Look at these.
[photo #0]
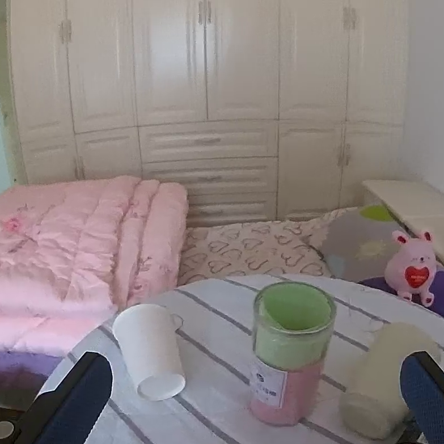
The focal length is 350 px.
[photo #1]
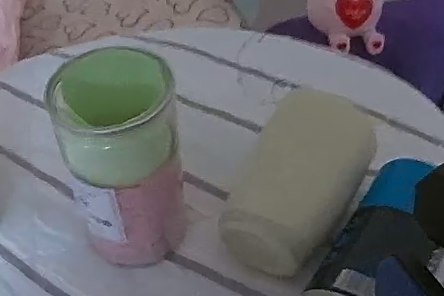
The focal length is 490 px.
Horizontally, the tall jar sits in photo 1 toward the left.
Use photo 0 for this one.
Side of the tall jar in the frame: right.
